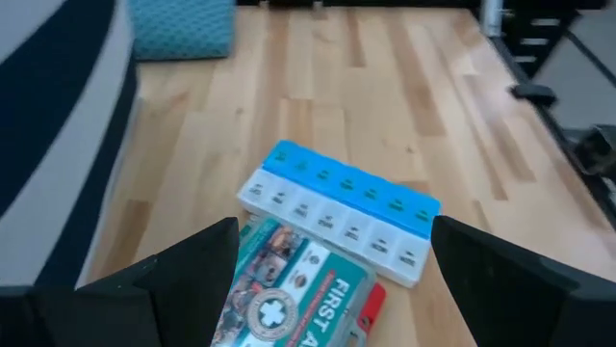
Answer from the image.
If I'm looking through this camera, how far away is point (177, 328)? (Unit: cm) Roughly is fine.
About 7 cm
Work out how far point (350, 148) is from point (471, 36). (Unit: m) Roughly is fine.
About 0.38 m
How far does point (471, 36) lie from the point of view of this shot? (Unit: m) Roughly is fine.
About 0.58 m
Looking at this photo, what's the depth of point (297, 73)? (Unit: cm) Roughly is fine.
About 49 cm
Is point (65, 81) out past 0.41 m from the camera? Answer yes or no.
No
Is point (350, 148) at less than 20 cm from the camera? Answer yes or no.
No
